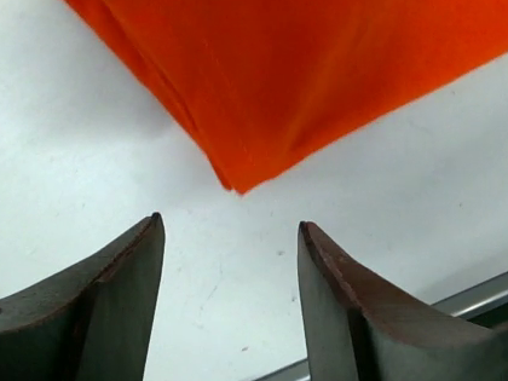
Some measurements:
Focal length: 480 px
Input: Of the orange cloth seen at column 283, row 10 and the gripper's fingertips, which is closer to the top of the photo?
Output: The orange cloth seen at column 283, row 10.
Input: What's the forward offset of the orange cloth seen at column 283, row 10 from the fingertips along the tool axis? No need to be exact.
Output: 5 centimetres.
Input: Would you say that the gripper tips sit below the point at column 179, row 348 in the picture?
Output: No.
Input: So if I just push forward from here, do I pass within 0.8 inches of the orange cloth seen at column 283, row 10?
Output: No.
